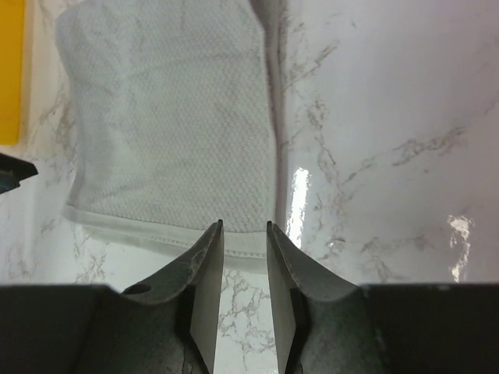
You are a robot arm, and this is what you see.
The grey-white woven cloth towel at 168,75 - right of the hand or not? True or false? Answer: false
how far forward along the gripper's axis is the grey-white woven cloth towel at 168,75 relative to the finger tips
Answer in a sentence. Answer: The forward offset of the grey-white woven cloth towel at 168,75 from the gripper's fingertips along the gripper's axis is 173 millimeters.
